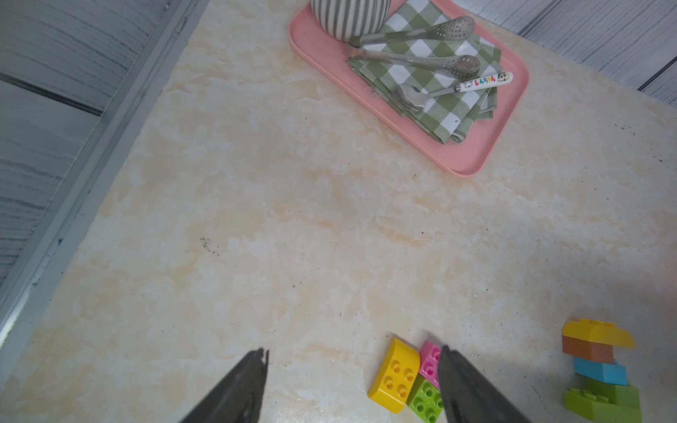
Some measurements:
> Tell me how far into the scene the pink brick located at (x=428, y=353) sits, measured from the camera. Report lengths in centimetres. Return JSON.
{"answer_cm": 25.4}
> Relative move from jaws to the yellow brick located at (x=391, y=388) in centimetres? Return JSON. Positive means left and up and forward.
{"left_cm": -4.5, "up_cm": -15.9, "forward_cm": 8.1}
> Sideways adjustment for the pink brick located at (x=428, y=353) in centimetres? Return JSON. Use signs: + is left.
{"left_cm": -8.8}
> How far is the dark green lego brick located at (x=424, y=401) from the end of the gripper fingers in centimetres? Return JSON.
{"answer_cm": 20.4}
